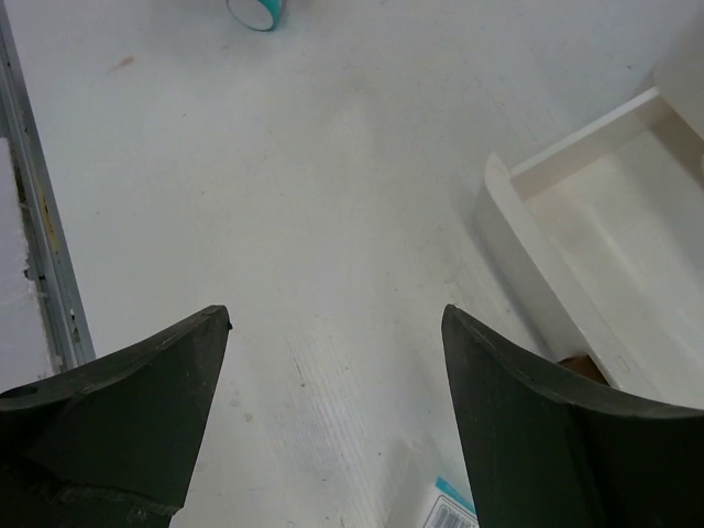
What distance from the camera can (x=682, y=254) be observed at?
0.956ft

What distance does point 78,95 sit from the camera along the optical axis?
418 mm

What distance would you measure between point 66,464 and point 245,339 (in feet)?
0.884

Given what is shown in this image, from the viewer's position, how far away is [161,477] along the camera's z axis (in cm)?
10.1

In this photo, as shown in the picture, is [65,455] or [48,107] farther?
[48,107]

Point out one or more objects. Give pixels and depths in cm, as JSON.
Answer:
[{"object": "table", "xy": [330, 165], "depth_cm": 35.3}, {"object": "open drawer", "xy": [594, 242], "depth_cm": 30.4}]

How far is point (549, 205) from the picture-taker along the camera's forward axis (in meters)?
0.315

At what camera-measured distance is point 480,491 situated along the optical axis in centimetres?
11.0

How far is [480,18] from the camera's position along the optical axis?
35.8cm

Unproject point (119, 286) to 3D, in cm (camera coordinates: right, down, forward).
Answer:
(-19.8, 1.4, 36.4)

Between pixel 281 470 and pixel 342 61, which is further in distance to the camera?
pixel 342 61

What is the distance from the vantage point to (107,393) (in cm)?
7.9

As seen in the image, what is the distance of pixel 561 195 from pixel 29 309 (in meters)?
0.449

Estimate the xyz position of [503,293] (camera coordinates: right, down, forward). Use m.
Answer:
(0.108, 0.016, 0.307)

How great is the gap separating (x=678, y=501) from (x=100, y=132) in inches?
18.73

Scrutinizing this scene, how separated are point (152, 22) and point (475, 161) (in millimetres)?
347

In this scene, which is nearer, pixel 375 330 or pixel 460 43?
pixel 375 330

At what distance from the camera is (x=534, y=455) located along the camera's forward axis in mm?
78
